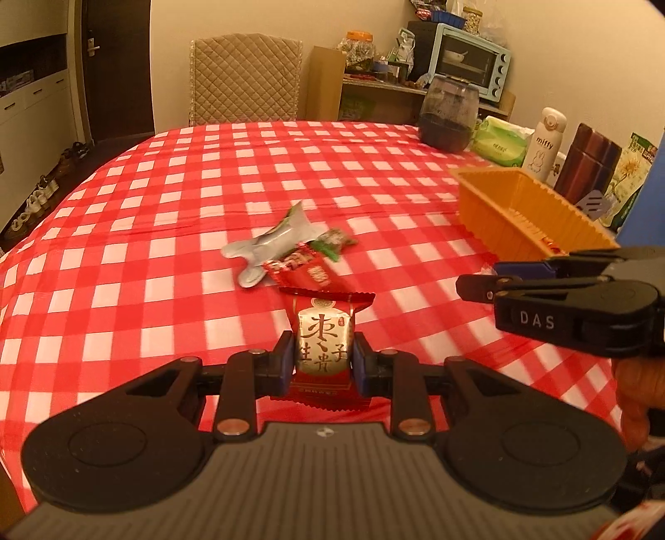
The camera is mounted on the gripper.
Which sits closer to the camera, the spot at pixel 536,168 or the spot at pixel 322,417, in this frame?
The spot at pixel 322,417
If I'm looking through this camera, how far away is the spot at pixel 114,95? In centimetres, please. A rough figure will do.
209 cm
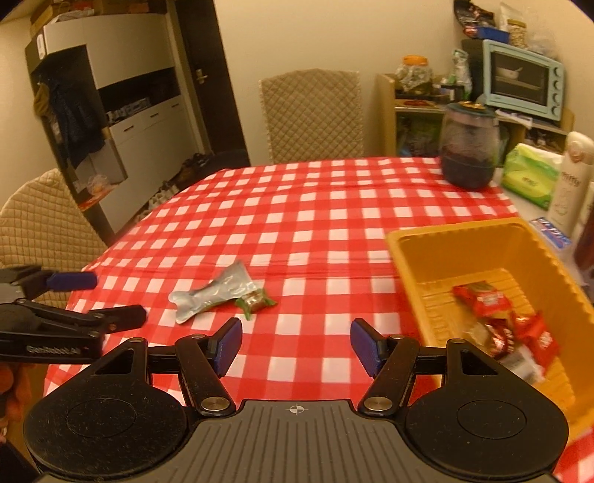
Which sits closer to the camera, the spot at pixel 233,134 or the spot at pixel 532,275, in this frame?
The spot at pixel 532,275
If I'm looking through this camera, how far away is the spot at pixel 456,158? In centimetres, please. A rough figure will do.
44 cm
